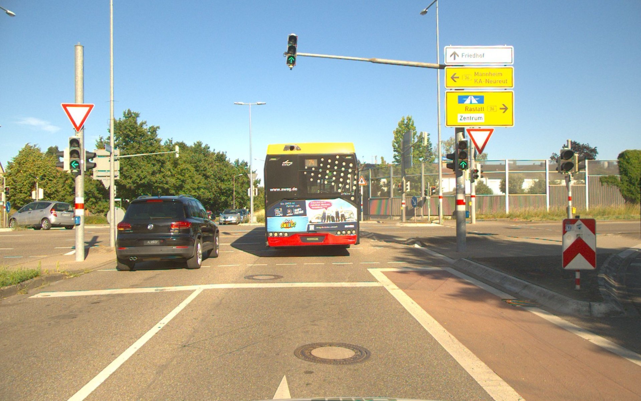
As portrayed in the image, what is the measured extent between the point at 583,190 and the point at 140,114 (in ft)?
172

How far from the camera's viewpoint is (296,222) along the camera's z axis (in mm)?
14028

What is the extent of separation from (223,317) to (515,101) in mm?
11812

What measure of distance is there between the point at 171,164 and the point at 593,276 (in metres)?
75.0

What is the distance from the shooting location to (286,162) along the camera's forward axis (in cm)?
1400

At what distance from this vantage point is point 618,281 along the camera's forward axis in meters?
10.2

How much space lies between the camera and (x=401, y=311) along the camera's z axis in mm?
7531

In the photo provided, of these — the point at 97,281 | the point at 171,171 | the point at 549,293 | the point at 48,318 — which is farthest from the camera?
the point at 171,171

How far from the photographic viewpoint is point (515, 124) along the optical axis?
1575 cm

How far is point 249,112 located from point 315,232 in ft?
92.1

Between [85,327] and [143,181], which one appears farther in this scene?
[143,181]

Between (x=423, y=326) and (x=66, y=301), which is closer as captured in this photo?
(x=423, y=326)

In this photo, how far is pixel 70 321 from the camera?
7119 mm

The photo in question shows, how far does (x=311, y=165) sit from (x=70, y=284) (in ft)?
20.5

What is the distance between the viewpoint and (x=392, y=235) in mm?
22462

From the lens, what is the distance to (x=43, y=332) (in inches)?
262

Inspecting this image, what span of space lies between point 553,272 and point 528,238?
9.84 m

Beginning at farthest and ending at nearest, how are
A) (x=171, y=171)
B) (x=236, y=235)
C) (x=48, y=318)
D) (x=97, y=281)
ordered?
(x=171, y=171) > (x=236, y=235) > (x=97, y=281) > (x=48, y=318)

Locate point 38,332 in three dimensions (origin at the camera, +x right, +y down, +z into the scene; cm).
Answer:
(-353, 159, 664)

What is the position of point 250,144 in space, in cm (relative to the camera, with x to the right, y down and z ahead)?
(-572, -379, 4079)

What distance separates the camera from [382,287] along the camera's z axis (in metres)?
9.60

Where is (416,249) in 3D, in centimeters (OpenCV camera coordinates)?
(282, 153, 1674)

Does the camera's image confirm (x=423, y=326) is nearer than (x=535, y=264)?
Yes
